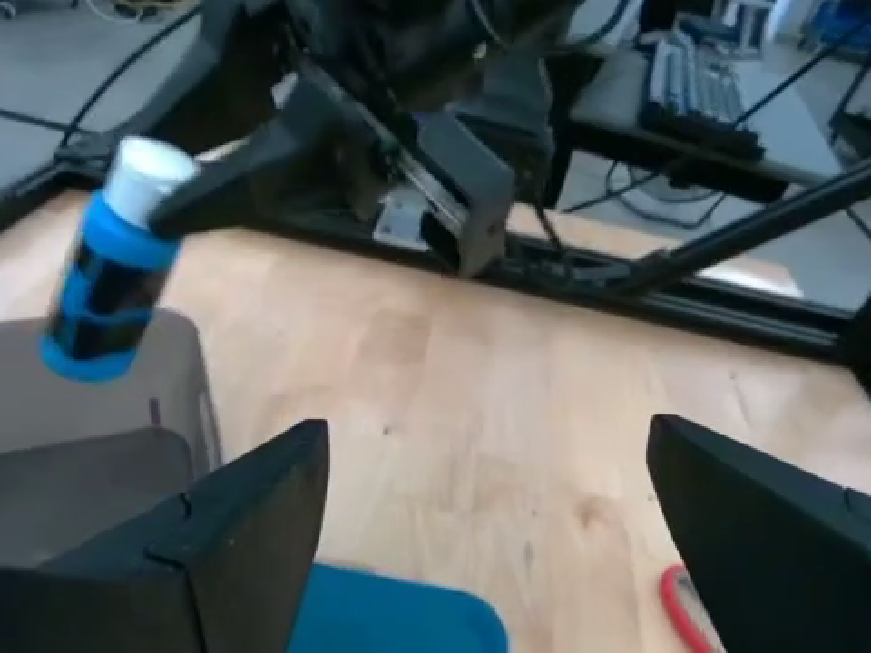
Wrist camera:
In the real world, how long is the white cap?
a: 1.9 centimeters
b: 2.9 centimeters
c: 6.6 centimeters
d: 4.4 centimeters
b
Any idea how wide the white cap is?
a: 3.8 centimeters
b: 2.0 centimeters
b
